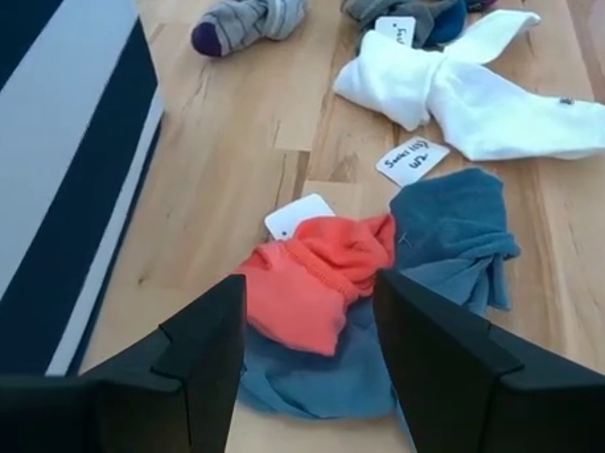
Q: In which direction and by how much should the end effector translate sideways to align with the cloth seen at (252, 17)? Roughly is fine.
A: left 34 mm
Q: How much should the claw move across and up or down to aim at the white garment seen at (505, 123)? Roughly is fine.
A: right 164 mm, up 14 mm
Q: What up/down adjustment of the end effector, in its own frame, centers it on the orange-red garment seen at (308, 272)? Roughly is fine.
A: down 58 mm
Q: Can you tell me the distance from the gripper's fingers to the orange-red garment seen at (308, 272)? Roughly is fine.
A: around 138 mm
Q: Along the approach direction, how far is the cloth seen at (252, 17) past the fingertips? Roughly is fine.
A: around 375 mm
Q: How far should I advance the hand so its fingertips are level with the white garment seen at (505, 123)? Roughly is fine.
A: around 234 mm
